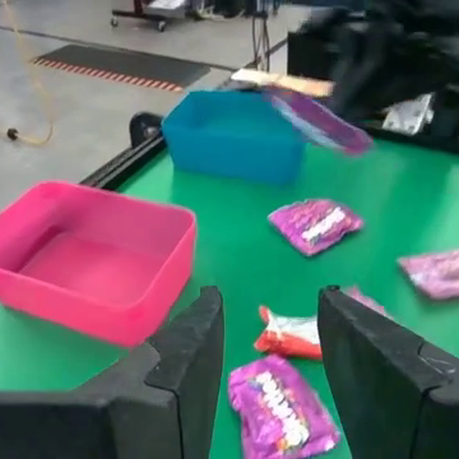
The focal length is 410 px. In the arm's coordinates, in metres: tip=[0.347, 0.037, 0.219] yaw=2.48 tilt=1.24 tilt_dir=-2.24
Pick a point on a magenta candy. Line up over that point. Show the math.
Magenta candy: pixel (288, 426)
Where the gripper would land: below the picture
Error right in the picture ≈ 0.032 m
Error up in the picture ≈ 0.068 m
Picture right, in the arm's axes = (cos(yaw), sin(yaw)) = (cos(2.48), sin(2.48)) = (-0.789, 0.614)
Picture up, in the arm's axes = (-sin(yaw), cos(yaw)) = (-0.614, -0.789)
Move = error right * picture right + error up * picture up = 0.032 * (-0.789, 0.614) + 0.068 * (-0.614, -0.789) = (-0.067, -0.034) m
Goal = tip + move = (0.347, 0.037) + (-0.067, -0.034) = (0.280, 0.003) m
Distance to move = sqrt((-0.067)^2 + (-0.034)^2) = 0.075 m
Lined up to begin with (within 0.02 m)? 0.075 >= 0.02, so no
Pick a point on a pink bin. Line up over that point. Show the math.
Pink bin: pixel (79, 256)
Where the gripper would land: below the picture
Error right in the picture ≈ -0.172 m
Error up in the picture ≈ 0.253 m
Picture right, in the arm's axes = (cos(yaw), sin(yaw)) = (cos(2.48), sin(2.48)) = (-0.789, 0.614)
Picture up, in the arm's axes = (-sin(yaw), cos(yaw)) = (-0.614, -0.789)
Move = error right * picture right + error up * picture up = -0.172 * (-0.789, 0.614) + 0.253 * (-0.614, -0.789) = (-0.020, -0.305) m
Goal = tip + move = (0.347, 0.037) + (-0.020, -0.305) = (0.327, -0.268) m
Distance to move = sqrt((-0.020)^2 + (-0.305)^2) = 0.306 m
Lined up to begin with (within 0.02 m)? 0.306 >= 0.02, so no
